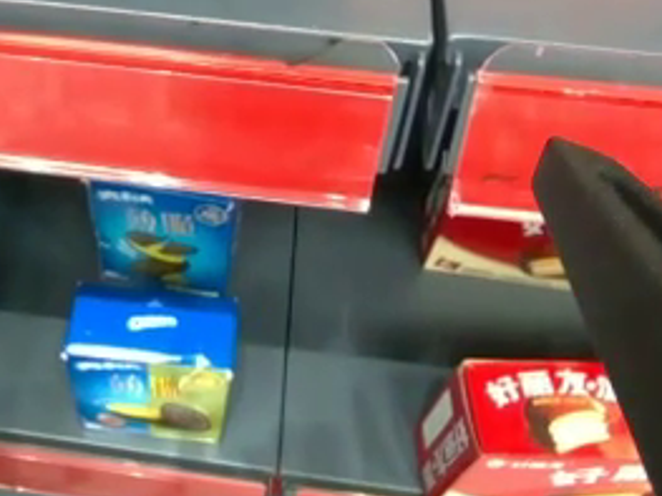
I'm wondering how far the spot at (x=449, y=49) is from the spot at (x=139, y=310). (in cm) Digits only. 31.4
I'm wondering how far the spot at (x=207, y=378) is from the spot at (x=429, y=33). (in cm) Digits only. 32.7
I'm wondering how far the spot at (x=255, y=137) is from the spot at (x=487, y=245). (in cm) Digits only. 46.5
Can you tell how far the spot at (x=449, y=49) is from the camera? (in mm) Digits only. 228
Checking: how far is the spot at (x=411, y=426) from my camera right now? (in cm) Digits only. 63.7
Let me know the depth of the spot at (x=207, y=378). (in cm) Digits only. 50.5
